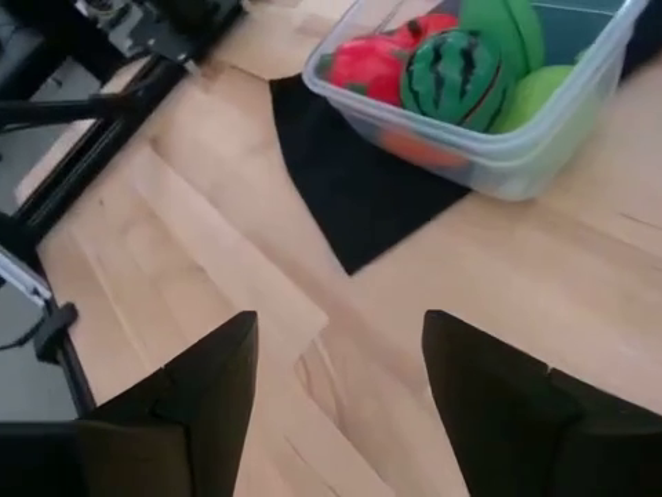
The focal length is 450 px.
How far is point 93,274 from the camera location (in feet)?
1.52

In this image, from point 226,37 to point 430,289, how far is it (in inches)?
17.60

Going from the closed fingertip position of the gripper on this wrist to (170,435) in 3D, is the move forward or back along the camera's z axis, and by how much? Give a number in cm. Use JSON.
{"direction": "back", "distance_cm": 5.8}

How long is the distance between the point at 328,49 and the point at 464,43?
4.37 inches

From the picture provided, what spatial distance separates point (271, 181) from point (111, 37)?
62.3 cm

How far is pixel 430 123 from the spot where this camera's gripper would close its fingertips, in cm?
15.7

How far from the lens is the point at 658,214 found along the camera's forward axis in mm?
245

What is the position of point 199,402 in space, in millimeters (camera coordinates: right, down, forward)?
(-19, 22, 61)

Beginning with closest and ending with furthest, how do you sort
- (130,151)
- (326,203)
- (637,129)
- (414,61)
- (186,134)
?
(414,61), (637,129), (326,203), (186,134), (130,151)

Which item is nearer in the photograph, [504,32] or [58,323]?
[504,32]

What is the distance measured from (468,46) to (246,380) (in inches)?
8.27

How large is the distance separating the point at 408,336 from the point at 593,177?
0.470 feet

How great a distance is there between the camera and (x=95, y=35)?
822 millimetres

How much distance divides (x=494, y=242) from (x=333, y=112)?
0.19 meters

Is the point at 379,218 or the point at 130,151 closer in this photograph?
the point at 379,218

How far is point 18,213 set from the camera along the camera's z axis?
1.851 feet

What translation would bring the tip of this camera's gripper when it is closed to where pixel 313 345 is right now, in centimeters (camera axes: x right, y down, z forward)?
(-1.7, 4.7, 19.4)

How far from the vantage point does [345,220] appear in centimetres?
33.8

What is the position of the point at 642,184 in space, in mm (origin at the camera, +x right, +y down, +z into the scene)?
(172, -36, 256)

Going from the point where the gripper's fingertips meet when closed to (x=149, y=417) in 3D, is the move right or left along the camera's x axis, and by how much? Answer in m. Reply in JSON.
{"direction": "left", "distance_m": 0.028}

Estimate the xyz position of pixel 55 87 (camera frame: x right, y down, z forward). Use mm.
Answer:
(-524, -306, 817)

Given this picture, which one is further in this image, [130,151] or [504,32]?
[130,151]

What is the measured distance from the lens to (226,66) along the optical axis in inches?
20.80

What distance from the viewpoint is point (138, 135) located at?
0.55 m

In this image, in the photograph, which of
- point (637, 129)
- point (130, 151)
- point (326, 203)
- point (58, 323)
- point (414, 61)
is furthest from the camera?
point (130, 151)

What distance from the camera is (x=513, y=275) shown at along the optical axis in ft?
0.87

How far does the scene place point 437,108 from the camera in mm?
238
